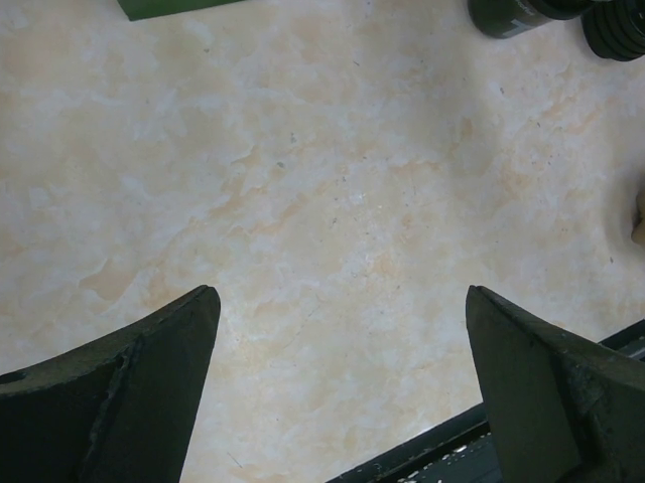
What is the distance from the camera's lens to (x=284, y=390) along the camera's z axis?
39.2 centimetres

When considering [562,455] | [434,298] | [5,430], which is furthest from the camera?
[434,298]

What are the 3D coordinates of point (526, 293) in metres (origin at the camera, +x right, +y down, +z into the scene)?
(0.218, 0.055, 0.455)

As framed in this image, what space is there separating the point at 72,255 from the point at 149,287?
62 mm

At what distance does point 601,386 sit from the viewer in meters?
0.070

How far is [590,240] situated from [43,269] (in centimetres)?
53.1

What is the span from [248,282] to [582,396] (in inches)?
12.68

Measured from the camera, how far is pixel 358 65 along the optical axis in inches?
15.48

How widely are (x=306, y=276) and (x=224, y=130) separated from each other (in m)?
0.144

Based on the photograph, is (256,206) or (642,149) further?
(642,149)

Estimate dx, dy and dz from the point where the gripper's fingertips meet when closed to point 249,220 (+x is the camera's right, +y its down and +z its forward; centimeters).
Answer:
(-6.8, -3.7, 22.6)

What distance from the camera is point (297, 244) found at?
38.8 cm

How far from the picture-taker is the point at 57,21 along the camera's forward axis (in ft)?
1.085

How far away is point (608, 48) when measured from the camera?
44.2 centimetres

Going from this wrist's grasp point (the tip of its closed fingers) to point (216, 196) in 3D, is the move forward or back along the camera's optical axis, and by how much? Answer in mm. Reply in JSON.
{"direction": "forward", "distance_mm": 218}

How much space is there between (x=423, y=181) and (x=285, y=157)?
0.135 metres

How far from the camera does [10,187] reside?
1.079 ft

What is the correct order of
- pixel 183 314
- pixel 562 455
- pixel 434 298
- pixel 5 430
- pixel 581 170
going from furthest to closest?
pixel 581 170
pixel 434 298
pixel 183 314
pixel 562 455
pixel 5 430

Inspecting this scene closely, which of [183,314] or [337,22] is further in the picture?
[337,22]

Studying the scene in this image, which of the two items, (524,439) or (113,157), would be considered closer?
(524,439)

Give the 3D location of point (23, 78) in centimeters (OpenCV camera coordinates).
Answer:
(-22.0, -12.0, 32.7)

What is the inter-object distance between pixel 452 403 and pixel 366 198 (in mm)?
227

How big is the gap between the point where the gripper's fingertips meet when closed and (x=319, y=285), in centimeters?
24.7

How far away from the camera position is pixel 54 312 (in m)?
0.341

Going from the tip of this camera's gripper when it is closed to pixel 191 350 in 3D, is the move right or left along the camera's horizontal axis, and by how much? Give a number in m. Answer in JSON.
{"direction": "left", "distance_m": 0.043}

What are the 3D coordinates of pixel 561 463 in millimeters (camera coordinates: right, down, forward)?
(47, 44, 83)

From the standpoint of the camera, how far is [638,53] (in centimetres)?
43.2
